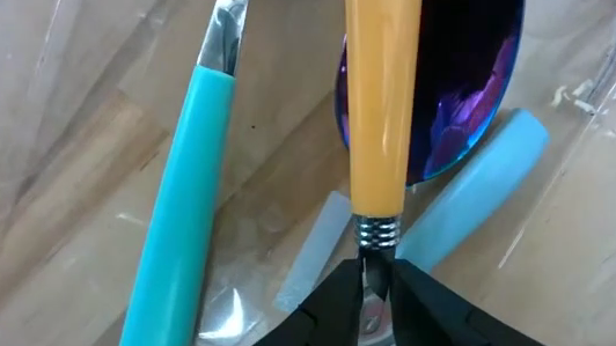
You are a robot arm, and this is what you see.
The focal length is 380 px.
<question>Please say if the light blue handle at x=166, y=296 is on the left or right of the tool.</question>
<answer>I'd say left.</answer>
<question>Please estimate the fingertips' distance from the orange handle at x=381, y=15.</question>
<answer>Roughly 0.067 m.</answer>
